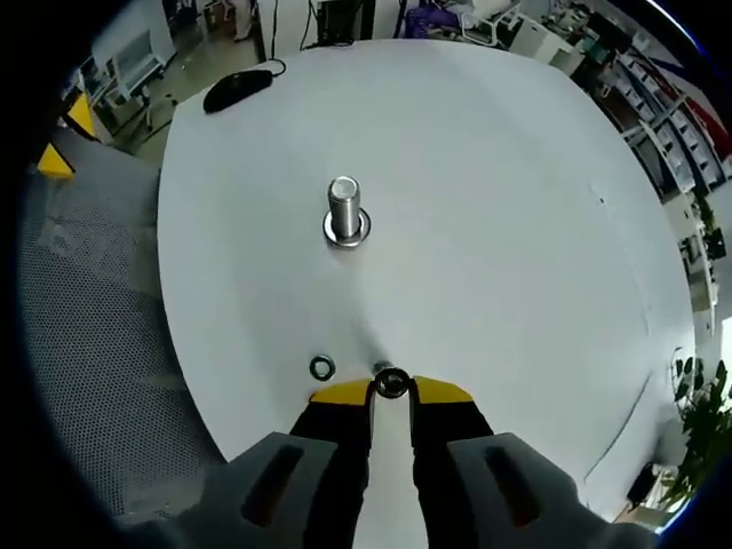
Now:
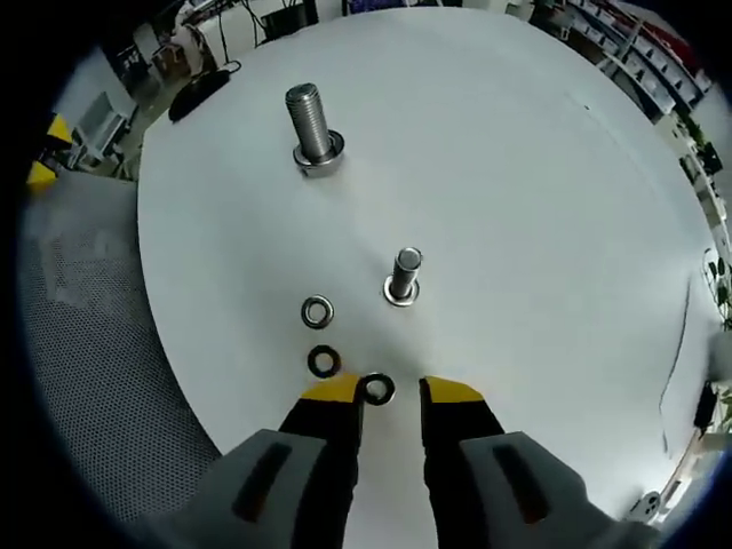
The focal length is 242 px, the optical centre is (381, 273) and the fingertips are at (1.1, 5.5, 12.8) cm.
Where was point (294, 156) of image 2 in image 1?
[323, 224]
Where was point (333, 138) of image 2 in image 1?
[362, 220]
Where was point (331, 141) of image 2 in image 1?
[359, 223]
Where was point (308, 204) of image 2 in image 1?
[328, 272]
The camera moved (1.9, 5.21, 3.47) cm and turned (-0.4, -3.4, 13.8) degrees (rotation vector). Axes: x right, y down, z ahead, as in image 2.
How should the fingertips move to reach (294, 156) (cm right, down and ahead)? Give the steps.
Same point in image 1: (323, 224)
Lens distortion: too large to triangulate
Depth by eye ~ 14.7 cm
Right of the camera ~ -6.1 cm
Down from the camera ~ -8.2 cm
From the fingertips = (right, down, depth) - fingertips = (-6.1, -8.2, 14.7) - (1.1, 5.5, 12.8) = (-7.2, -13.7, 1.9) cm
Would closing now pinch that exact spot? no
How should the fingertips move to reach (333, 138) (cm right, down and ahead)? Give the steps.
Same point in image 1: (362, 220)
Lens distortion: too large to triangulate
Depth by eye ~ 14.7 cm
Right of the camera ~ -3.4 cm
Down from the camera ~ -9.3 cm
From the fingertips = (right, down, depth) - fingertips = (-3.4, -9.3, 14.7) - (1.1, 5.5, 12.8) = (-4.5, -14.8, 1.9) cm
Would closing now pinch that exact spot? no
